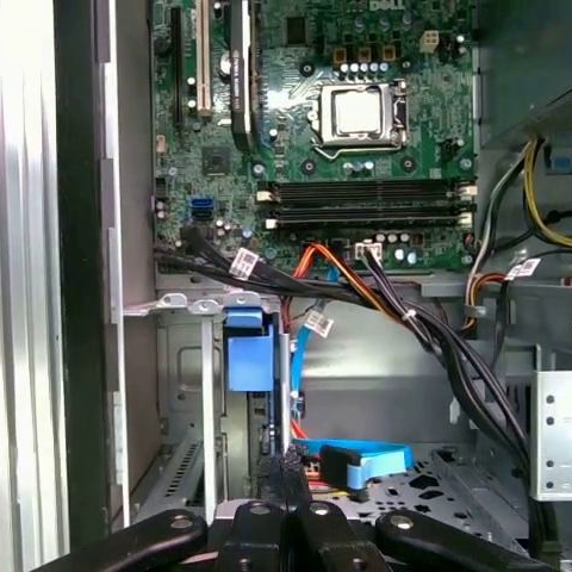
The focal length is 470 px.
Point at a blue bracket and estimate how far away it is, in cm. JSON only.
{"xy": [249, 346], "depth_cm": 22.6}
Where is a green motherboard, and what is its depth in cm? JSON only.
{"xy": [335, 142], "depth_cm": 35.5}
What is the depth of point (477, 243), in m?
0.354
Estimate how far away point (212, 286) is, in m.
0.377
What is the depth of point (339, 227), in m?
0.355
